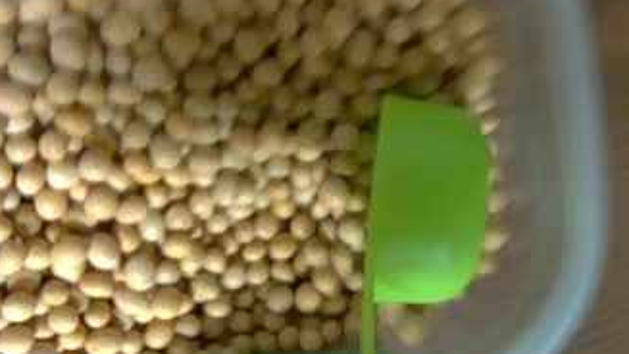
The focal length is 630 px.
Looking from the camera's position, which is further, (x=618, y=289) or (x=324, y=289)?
(x=618, y=289)

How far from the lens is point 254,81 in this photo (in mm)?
136

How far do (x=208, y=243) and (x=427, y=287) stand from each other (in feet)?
0.165

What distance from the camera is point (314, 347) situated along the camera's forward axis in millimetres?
143

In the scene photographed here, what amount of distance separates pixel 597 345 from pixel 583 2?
0.122 m

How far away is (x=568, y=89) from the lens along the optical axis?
123 mm

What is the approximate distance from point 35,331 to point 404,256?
0.256 feet

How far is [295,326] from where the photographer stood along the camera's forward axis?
0.475 ft

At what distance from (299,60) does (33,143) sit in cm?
5.6

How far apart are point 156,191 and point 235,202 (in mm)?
17

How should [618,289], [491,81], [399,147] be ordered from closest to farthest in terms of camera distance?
[399,147], [491,81], [618,289]

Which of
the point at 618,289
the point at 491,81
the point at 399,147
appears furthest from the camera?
the point at 618,289

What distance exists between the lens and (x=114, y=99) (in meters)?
0.129

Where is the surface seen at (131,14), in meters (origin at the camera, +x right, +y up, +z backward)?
(-0.035, 0.031, -0.128)

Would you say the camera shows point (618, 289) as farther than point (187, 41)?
Yes

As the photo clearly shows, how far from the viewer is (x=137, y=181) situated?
5.25 inches

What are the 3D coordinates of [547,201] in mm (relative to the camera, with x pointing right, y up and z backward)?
(51, -5, -134)

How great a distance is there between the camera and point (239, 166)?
0.137m

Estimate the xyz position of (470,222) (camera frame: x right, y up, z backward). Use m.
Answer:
(0.030, -0.009, -0.119)

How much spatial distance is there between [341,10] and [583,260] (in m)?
0.074

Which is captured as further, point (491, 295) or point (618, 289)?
point (618, 289)

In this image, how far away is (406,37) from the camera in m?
0.137

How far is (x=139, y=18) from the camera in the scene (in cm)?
12.8
